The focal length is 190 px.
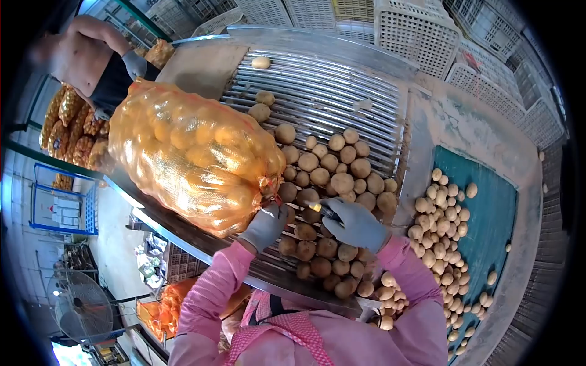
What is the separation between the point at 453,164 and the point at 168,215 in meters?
1.16

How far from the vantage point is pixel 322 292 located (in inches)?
17.94

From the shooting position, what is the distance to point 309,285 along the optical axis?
1.552ft

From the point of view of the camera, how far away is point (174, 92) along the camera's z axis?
403mm

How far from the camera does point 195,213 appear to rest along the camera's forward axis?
0.34 metres

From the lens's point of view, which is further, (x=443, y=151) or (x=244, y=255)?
(x=443, y=151)

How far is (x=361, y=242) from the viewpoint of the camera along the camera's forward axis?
0.31 metres

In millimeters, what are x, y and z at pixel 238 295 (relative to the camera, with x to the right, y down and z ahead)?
(-317, 716, 1073)

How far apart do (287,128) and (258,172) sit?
21.8cm

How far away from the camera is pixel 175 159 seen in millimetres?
317

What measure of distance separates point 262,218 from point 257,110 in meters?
0.33

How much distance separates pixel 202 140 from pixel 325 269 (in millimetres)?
416

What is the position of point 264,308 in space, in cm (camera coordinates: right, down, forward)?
(-5.6, 31.7, 41.9)

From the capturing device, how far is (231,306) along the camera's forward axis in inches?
39.32

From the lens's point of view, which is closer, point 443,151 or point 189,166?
point 189,166

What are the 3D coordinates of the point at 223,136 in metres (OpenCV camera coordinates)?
(-0.113, -0.092, 0.320)

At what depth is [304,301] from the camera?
1.294 feet

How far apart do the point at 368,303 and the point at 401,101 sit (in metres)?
0.67

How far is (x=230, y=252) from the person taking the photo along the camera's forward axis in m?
0.34

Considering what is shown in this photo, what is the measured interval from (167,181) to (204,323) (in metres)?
0.28

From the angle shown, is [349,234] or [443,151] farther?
[443,151]
